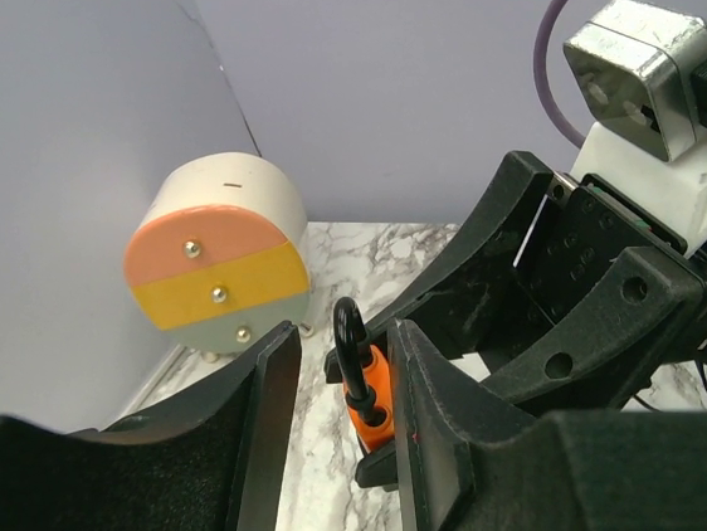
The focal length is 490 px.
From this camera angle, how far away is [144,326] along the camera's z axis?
2.490 ft

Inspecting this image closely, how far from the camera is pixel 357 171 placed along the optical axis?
3.037 feet

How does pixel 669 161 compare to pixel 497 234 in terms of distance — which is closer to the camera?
pixel 669 161

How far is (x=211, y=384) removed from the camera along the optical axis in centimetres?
9.4

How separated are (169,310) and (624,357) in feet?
2.020

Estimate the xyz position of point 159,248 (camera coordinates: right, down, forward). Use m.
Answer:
(-0.239, -0.021, 0.612)

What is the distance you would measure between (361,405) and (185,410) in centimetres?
9.6

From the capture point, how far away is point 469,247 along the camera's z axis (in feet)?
0.652

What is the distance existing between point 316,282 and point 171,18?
475mm

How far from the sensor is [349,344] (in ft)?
0.513

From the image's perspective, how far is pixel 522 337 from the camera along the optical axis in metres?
0.211

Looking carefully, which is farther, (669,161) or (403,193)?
(403,193)

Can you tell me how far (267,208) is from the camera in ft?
2.056

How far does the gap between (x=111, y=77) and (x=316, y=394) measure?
1.707ft

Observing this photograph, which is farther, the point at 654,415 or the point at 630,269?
the point at 630,269

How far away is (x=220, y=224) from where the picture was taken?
0.600m

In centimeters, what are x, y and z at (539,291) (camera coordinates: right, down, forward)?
(7.6, 1.1, 20.1)

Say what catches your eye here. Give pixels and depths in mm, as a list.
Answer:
- padlock (372,404): 172 mm
